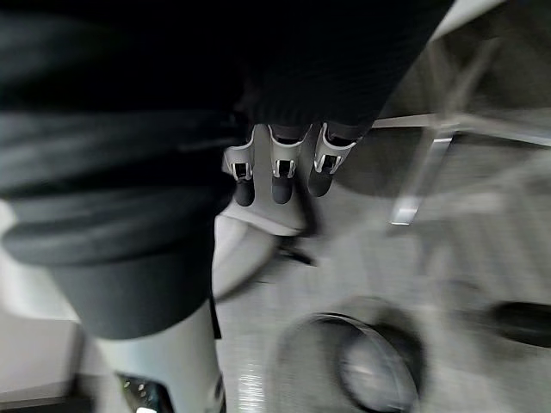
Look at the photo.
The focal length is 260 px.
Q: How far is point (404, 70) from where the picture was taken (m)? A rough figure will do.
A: It's about 0.06 m away.
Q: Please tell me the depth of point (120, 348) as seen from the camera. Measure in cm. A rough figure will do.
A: Point (120, 348) sits about 6 cm away.
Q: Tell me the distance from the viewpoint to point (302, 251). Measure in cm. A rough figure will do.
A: The camera is 74 cm from point (302, 251).
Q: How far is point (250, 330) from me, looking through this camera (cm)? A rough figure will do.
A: Depth: 82 cm.
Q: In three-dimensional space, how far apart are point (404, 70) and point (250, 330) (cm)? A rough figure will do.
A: It comes to 86 cm.
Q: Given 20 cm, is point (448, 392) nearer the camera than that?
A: No
